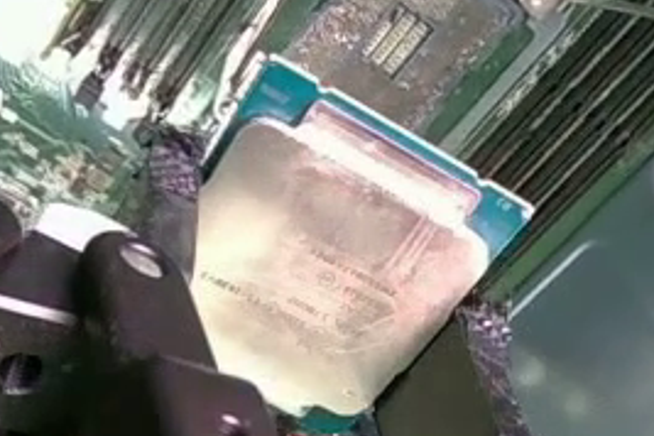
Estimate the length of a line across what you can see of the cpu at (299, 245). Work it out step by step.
Real size ≈ 4.2 cm
Edge pixels: (202, 187), (437, 328)
Apparent size = sqrt((437 - 202)^2 + (328 - 187)^2) = 274 px
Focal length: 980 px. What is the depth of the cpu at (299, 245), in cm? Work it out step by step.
Distance = focal length * real size / apparent size = 980 * 4.2 / 274 = 15.0 cm
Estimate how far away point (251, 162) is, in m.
0.13
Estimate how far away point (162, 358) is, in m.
0.09
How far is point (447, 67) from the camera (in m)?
0.29
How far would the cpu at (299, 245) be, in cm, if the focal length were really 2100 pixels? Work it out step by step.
Distance = focal length * real size / apparent size = 2100 * 4.2 / 274 = 32.2 cm
